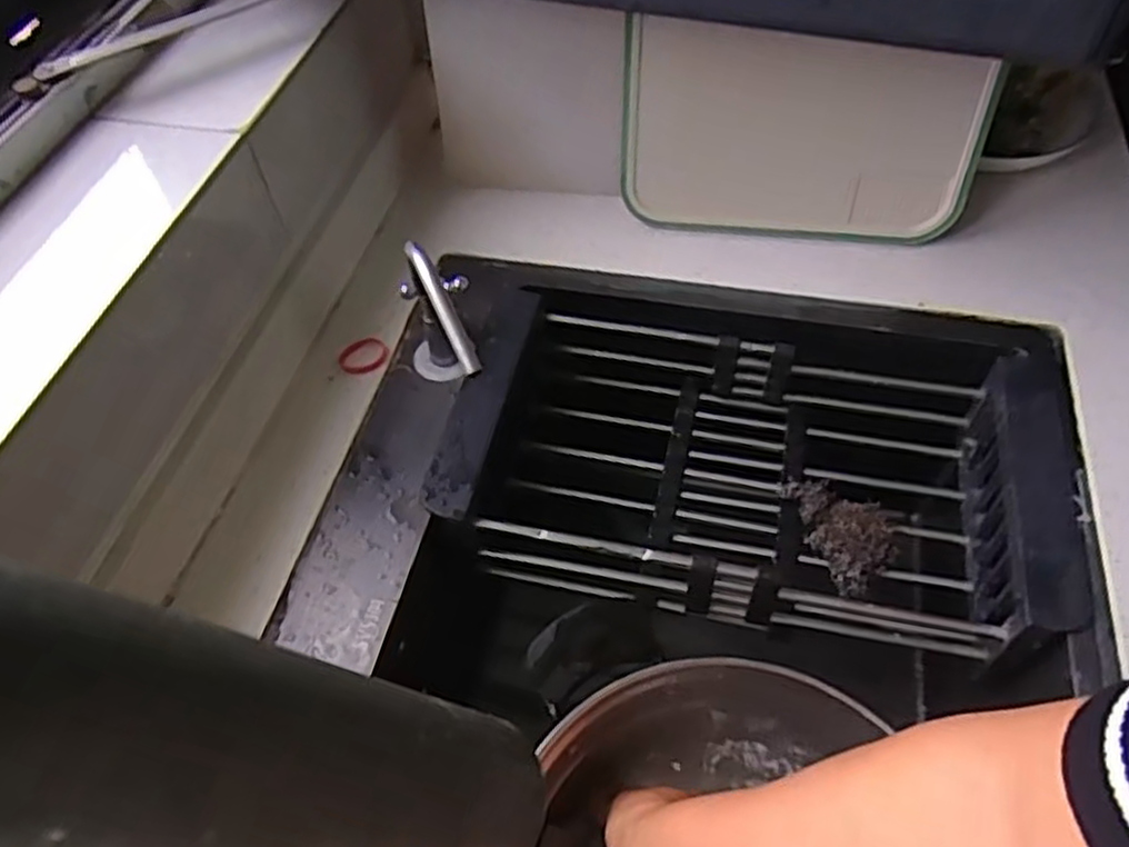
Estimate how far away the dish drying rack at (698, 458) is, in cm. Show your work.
Opposite edges: (427, 470), (1087, 551)
Real span ≈ 45.1 cm
Apparent span = sqrt((1087 - 427)^2 + (551 - 470)^2) = 665 px
Focal length ≈ 810 px
Depth = focal length * real span / apparent span = 810 * 45.1 / 665 = 54.9 cm
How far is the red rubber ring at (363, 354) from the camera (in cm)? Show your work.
Opposite edges: (339, 366), (388, 347)
Real span ≈ 3.7 cm
Apparent span = sqrt((388 - 339)^2 + (366 - 347)^2) = 53 px
Depth = focal length * real span / apparent span = 810 * 3.7 / 53 = 56.5 cm
